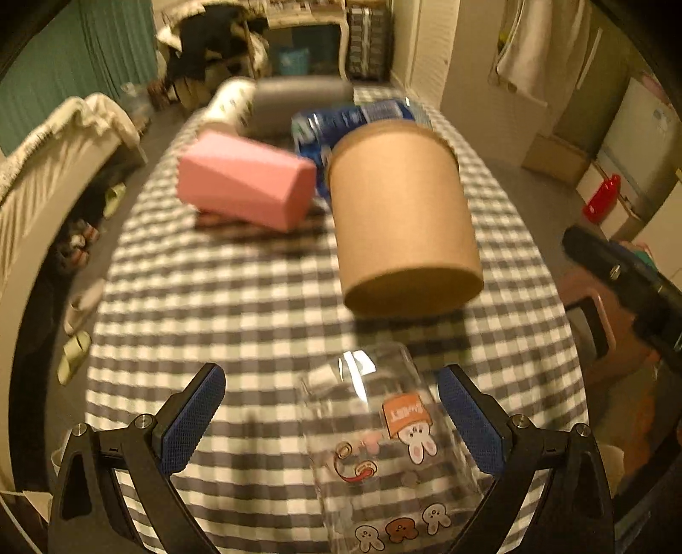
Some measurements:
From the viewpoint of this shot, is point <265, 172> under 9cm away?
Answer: no
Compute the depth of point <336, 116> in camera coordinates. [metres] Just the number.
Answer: 0.161
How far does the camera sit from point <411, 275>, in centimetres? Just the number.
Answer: 10.3
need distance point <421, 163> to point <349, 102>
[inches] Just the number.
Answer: 6.3
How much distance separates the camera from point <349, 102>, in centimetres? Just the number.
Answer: 21.0
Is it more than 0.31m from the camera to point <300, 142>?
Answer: no
